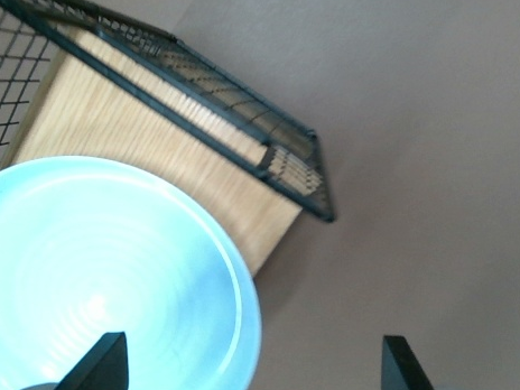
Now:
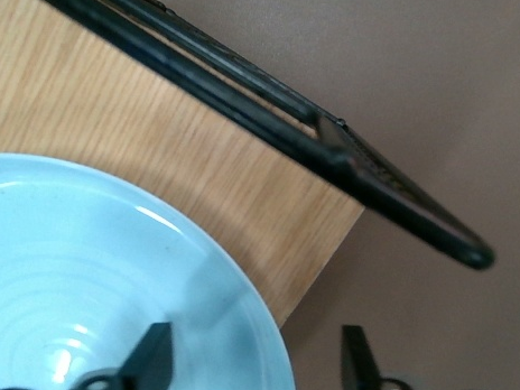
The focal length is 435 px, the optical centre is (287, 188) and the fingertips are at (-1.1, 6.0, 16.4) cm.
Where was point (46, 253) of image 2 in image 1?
[98, 220]
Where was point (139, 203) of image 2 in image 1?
[161, 189]
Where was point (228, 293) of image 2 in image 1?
[218, 250]
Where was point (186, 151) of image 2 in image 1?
[192, 157]
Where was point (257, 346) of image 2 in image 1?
[236, 286]
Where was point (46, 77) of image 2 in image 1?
[102, 106]
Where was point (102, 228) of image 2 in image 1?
[135, 204]
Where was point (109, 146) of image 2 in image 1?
[142, 151]
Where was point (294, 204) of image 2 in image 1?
[261, 195]
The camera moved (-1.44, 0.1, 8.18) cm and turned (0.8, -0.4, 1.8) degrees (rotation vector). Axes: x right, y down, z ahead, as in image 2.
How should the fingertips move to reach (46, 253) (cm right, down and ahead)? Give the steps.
In image 1: (98, 220)
Lens distortion: small
With the camera's turn undone = (98, 220) rotated by (-0.8, 0.4, -1.8) degrees = (103, 232)
Parallax in x = 103 − 46 = 57 px
Pixels from centre = 103 − 287 = -184 px
Depth = (focal length × move right − pixels from centre × move ahead) / parallax = (435 × (-1.44) − (-184) × 8.18) / 57 = (-626.4 − (-1505.12)) / 57 = 878.72 / 57 = 15.4 cm
Right of the camera = (x − centre x) × depth / focal length = (46 − 287) × 15.4 / 435 = -8.5 cm
Down from the camera = (y − centre y) × depth / focal length = (253 − 188) × 15.4 / 435 = 2.3 cm
From the fingertips = (right, down, depth) − fingertips = (-8.5, 2.3, 15.4) − (-1.1, 6.0, 16.4) = (-7.4, -3.7, -1.0) cm
Between the fingers? no
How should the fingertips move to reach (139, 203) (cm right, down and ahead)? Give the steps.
In image 1: (161, 189)
Lens distortion: small
With the camera's turn undone = (161, 189) rotated by (-0.8, 0.4, -1.8) degrees = (164, 199)
Parallax in x = 164 − 139 = 25 px
Pixels from centre = 164 − 287 = -123 px
Depth = (focal length × move right − pixels from centre × move ahead) / parallax = (435 × (-1.44) − (-123) × 8.18) / 25 = (-626.4 − (-1006.14)) / 25 = 379.74 / 25 = 15.2 cm
Right of the camera = (x − centre x) × depth / focal length = (139 − 287) × 15.2 / 435 = -5.2 cm
Down from the camera = (y − centre y) × depth / focal length = (203 − 188) × 15.2 / 435 = 0.5 cm
From the fingertips = (right, down, depth) − fingertips = (-5.2, 0.5, 15.2) − (-1.1, 6.0, 16.4) = (-4.1, -5.5, -1.2) cm
Between the fingers? no
